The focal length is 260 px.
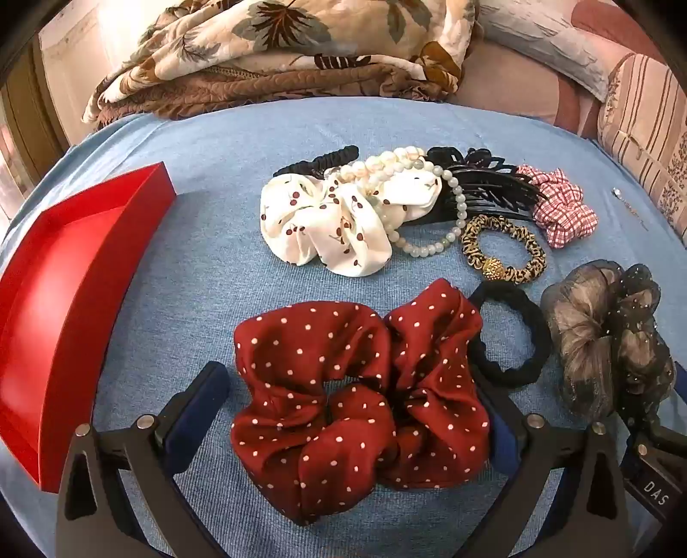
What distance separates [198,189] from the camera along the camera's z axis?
189mm

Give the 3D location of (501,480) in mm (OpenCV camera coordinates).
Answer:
(68, 82, 74)

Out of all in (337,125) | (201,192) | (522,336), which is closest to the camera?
(522,336)

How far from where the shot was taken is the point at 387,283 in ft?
0.436

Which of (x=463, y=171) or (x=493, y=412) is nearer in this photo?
(x=493, y=412)

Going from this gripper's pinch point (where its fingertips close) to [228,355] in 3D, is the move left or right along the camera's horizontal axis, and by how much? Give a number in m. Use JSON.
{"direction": "left", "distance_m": 0.052}

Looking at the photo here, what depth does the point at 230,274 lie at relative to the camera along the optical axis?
0.138 meters

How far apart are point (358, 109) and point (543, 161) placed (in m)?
0.245

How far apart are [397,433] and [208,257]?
0.139 meters

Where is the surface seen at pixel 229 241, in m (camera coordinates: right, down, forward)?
(-0.070, -0.029, 0.152)

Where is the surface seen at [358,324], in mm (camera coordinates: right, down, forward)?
(6, 12, 89)

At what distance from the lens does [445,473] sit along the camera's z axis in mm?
64

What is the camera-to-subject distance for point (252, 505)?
0.073m

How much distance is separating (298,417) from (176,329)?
88 millimetres

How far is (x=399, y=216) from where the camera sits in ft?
0.432

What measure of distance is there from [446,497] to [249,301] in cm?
12.8

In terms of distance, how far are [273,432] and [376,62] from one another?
46.7 centimetres

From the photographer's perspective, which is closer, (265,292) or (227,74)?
(265,292)

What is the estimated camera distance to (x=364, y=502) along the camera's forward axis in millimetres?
75

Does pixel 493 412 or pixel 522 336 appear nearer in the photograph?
pixel 493 412

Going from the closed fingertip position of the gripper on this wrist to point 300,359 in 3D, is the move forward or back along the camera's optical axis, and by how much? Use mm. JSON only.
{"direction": "back", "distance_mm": 52}

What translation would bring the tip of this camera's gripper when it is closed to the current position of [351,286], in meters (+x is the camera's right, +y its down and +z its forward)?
(0.005, -0.036, 0.002)

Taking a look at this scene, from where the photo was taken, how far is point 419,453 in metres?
0.068

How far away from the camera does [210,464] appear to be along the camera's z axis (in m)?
0.081

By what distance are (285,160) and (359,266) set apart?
139 mm

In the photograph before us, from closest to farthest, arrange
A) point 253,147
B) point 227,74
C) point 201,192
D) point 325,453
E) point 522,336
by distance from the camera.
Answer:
point 325,453
point 522,336
point 201,192
point 253,147
point 227,74

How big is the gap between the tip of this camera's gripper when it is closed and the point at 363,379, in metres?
0.046
